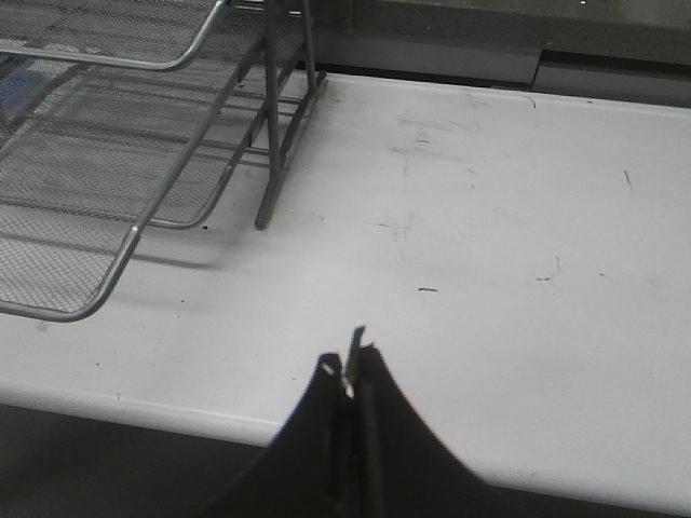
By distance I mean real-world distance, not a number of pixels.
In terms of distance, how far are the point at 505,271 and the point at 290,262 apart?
0.179m

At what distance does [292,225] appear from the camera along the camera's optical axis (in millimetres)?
477

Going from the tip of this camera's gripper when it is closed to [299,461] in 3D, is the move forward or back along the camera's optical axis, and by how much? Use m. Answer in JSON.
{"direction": "back", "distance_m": 0.043}

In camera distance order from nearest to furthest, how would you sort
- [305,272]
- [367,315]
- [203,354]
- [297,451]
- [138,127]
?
[297,451] < [203,354] < [367,315] < [305,272] < [138,127]

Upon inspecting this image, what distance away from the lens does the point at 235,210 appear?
0.486 metres

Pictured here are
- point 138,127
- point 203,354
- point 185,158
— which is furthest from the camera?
point 138,127

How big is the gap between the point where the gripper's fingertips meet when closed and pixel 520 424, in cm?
27.0

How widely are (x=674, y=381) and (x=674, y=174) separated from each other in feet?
0.872

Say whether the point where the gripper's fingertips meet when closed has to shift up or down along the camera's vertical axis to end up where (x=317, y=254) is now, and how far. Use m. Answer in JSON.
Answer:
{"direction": "up", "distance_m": 0.026}

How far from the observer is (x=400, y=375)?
37.1cm

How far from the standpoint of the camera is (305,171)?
534 millimetres

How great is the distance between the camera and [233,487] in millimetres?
68

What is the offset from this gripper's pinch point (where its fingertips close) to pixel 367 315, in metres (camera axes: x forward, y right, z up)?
(0.290, 0.016, -0.021)

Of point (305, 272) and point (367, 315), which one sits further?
point (305, 272)

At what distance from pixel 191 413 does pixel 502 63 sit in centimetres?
52.6

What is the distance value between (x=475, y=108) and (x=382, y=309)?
32.7cm

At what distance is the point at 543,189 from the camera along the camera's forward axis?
1.723 ft

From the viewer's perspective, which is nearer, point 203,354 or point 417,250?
point 203,354

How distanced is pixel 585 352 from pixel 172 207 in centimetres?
33.3

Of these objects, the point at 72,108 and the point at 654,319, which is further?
the point at 72,108

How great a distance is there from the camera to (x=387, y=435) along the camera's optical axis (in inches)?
3.12

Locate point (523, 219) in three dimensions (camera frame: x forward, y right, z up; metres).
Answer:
(0.492, 0.167, 0.025)

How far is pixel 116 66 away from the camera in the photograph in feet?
1.155

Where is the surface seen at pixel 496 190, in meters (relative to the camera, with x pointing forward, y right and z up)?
(0.522, 0.151, 0.055)

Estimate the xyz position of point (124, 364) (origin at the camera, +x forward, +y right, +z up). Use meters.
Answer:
(0.369, -0.150, -0.081)

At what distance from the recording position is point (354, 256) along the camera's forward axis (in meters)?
0.452

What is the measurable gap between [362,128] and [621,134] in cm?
28.9
